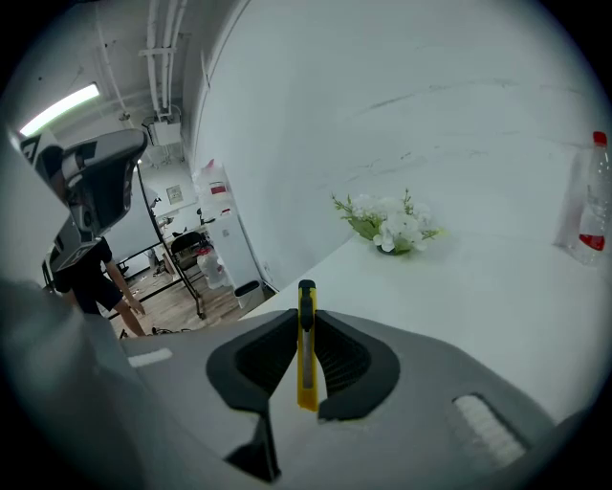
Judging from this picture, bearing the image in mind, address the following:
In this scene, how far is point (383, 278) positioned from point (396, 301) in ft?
0.157

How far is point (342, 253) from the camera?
29.5 cm

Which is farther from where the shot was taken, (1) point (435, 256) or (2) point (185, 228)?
(2) point (185, 228)

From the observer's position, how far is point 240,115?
1.999 ft

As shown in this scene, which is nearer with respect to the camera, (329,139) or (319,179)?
(329,139)

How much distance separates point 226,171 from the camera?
3.506 ft

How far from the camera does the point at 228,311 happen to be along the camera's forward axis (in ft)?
4.015

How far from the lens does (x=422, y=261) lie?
7.75 inches

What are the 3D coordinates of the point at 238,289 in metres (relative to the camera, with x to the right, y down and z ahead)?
(-0.638, 0.453, 1.246)

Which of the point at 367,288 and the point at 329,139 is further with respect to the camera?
the point at 329,139

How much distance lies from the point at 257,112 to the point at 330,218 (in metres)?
0.599

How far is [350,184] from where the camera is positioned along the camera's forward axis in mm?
382

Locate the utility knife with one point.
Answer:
[307,356]

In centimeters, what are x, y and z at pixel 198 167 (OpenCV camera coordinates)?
(-196.0, -134.8, 208.7)

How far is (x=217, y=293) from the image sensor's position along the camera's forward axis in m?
1.522

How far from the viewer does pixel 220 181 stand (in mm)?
1083

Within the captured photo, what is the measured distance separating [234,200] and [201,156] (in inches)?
53.62

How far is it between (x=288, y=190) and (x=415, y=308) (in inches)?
22.73
